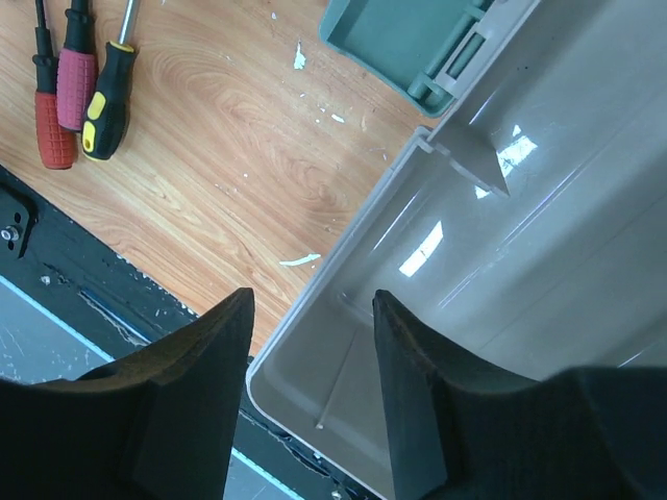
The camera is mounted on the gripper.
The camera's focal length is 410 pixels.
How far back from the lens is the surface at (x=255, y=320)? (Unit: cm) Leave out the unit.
34.1
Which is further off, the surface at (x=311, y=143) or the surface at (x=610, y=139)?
surface at (x=311, y=143)
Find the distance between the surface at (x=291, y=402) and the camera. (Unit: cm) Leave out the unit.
22.6
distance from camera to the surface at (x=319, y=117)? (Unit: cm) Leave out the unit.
25.8
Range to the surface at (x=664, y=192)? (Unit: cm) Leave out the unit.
22.1
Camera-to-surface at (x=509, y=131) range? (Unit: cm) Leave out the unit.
23.0
